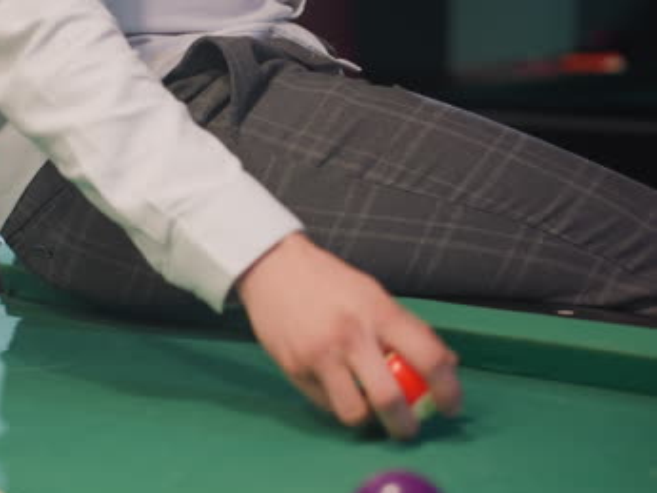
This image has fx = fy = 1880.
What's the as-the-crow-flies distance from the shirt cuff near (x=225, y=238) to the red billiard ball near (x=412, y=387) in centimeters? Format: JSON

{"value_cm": 17}

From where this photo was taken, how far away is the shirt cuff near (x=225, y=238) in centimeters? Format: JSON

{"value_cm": 134}

